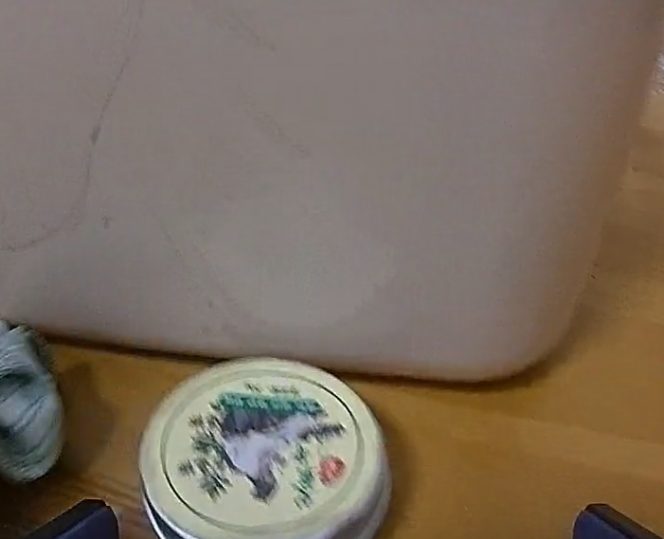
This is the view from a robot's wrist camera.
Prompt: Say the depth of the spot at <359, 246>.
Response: Approx. 5.9 in.

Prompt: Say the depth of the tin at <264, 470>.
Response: Approx. 5.6 in.

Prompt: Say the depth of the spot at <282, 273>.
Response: Approx. 6.2 in.

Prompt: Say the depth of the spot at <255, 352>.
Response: Approx. 7.1 in.

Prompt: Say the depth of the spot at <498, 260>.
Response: Approx. 5.9 in.

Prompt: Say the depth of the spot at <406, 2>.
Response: Approx. 4.4 in.

